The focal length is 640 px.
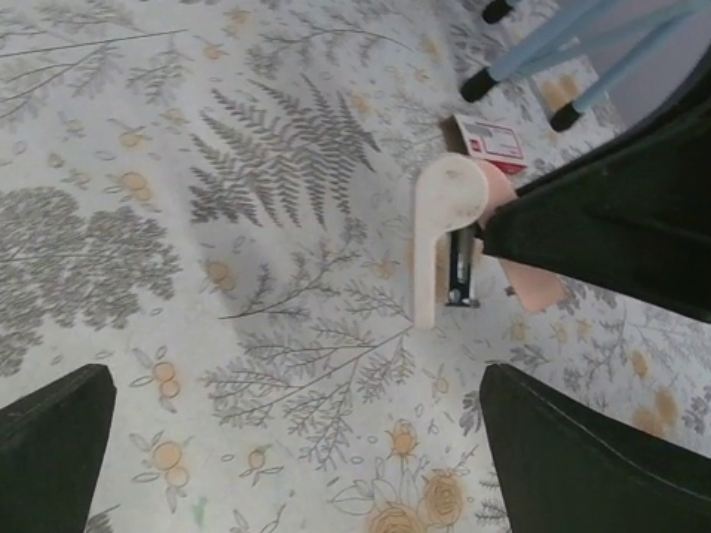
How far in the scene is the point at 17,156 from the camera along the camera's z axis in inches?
10.88

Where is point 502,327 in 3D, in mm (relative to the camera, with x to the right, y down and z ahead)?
(97, 41, 432)

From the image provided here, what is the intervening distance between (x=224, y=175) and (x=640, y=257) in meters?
0.211

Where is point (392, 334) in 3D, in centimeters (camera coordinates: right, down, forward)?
(2.1, 4.0, 37.0)

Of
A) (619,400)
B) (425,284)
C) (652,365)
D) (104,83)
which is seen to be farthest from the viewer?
(652,365)

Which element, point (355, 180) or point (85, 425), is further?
point (355, 180)

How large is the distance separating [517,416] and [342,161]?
0.296 metres

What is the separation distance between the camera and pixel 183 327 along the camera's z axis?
0.293 meters

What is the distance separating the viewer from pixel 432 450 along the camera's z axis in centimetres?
35.4

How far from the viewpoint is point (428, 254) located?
0.232 meters

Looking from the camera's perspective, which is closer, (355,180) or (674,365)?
(355,180)

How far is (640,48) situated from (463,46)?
135 millimetres

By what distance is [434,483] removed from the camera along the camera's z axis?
346 mm

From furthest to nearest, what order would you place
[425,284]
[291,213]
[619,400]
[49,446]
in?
[619,400] > [291,213] > [425,284] > [49,446]

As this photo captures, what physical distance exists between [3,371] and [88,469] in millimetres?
141

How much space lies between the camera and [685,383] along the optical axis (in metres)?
0.547

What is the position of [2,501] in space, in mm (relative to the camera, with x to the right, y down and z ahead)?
(-52, 35, 89)

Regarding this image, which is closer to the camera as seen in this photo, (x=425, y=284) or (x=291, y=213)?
(x=425, y=284)

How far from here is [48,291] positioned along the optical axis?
0.857 ft

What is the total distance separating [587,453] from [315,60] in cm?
37.4

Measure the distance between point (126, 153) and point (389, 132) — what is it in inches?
7.57

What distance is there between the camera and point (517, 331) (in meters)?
0.440

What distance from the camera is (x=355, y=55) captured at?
17.91 inches
